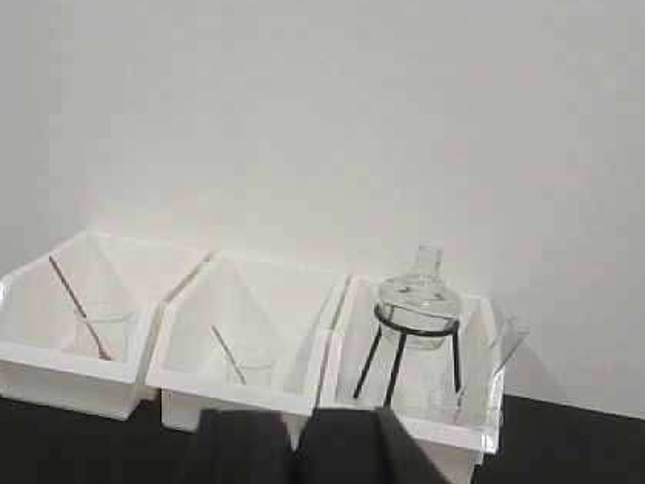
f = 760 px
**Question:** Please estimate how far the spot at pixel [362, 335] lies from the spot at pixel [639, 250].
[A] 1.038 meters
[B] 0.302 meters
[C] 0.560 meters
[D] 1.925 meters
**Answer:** B

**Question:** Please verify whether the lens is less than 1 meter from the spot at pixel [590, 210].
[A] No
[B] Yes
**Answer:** B

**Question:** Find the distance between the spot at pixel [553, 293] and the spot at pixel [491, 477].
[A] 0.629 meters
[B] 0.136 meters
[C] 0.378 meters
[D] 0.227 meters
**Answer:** D

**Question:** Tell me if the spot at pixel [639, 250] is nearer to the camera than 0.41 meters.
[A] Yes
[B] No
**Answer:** B

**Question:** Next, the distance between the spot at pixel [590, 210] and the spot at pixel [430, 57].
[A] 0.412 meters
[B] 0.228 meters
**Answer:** B

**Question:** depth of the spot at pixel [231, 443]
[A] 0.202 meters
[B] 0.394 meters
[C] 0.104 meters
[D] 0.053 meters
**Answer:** C

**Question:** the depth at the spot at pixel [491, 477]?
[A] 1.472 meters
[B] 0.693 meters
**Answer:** B

